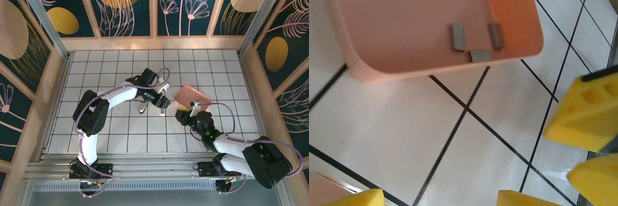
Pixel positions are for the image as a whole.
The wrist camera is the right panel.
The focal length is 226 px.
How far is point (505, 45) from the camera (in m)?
0.242
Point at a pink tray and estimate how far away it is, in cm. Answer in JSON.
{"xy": [398, 31], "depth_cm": 18.2}
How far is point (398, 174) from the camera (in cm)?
16.8
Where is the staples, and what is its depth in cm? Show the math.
Location: (457, 37)
Endpoints: (457, 24), (459, 50)
Apparent size = sqrt((459 - 457)^2 + (50 - 24)^2) = 26 px
Real size: about 2.5 cm
Depth = focal length * real size / apparent size = 226 * 2.5 / 26 = 21.7 cm
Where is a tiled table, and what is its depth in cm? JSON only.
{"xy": [427, 128], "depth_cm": 18.6}
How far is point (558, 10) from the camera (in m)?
0.321
